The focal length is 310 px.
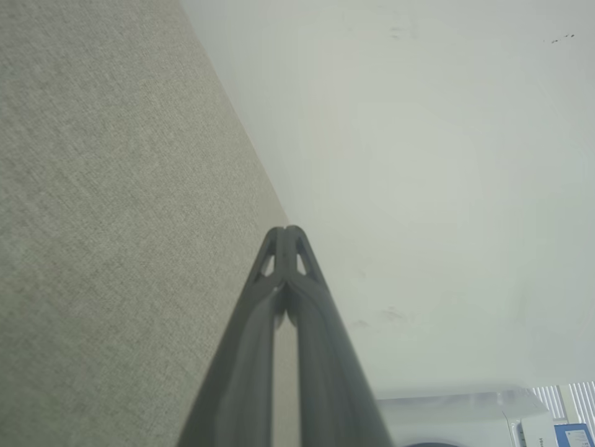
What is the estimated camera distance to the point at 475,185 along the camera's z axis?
626 mm

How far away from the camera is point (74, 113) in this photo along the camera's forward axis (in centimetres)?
16.5

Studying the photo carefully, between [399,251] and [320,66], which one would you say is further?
[399,251]

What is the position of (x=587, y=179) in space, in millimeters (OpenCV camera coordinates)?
(585, -88, 582)

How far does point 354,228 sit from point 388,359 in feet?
1.838

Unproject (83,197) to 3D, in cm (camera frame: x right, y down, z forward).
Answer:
(-11.6, -1.4, 16.1)

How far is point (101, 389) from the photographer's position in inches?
6.06

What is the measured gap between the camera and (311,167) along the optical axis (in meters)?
0.640

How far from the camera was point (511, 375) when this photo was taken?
967 mm

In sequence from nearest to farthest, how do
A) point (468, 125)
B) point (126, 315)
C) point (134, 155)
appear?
point (126, 315)
point (134, 155)
point (468, 125)

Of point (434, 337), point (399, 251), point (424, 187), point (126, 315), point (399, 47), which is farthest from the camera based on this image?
point (434, 337)

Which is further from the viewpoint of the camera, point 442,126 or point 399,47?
point 442,126

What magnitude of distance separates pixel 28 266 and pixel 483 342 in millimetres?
1087

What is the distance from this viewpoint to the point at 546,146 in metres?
0.558

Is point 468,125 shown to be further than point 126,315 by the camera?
Yes

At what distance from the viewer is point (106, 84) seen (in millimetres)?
189

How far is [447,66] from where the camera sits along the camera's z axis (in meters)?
0.504

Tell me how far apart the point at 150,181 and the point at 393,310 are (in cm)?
82.2

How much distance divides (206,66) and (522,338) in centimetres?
106.6

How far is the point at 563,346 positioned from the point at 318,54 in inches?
41.35

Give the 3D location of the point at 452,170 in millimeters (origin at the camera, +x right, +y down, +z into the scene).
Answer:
(318, -109, 613)

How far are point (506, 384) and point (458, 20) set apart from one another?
1.113 m

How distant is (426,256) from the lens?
0.751 meters
